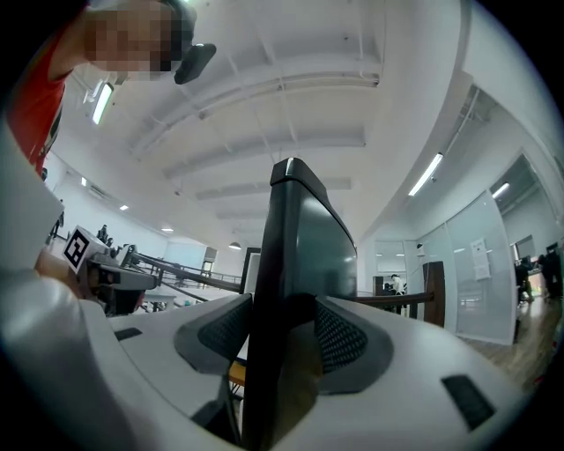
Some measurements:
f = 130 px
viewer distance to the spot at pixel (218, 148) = 274.8 centimetres.
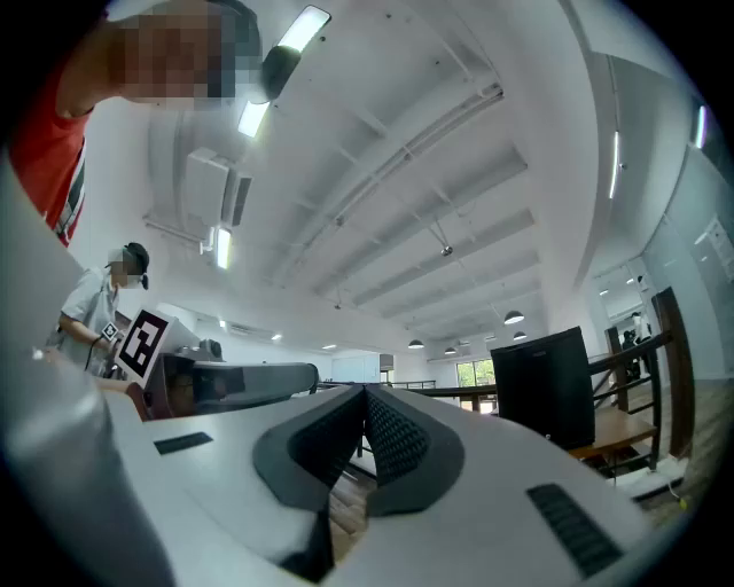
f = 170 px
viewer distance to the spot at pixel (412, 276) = 455.8 centimetres.
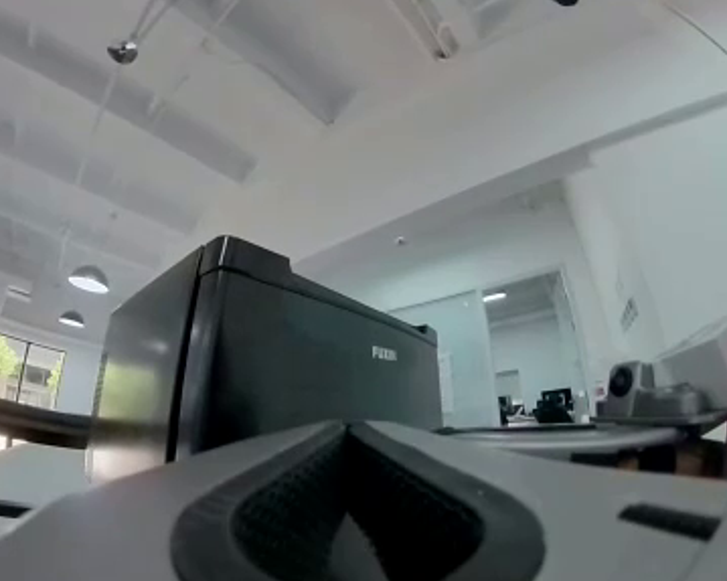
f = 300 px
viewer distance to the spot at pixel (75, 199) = 328.6 centimetres.
